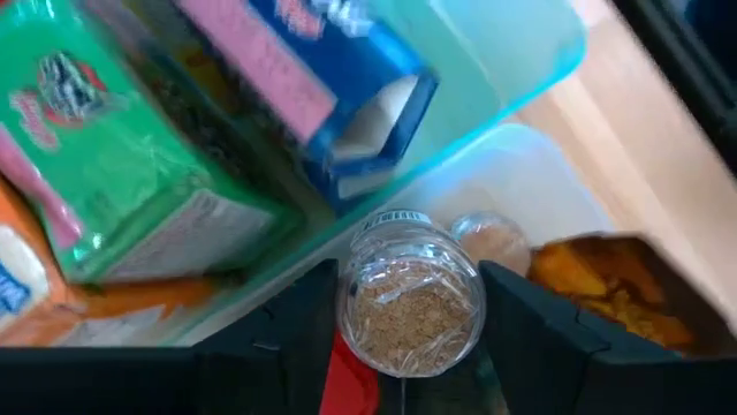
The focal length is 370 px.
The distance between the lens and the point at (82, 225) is 8.8 cm.
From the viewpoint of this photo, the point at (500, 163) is 22.0 cm away.
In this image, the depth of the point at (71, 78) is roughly 9.2 cm.
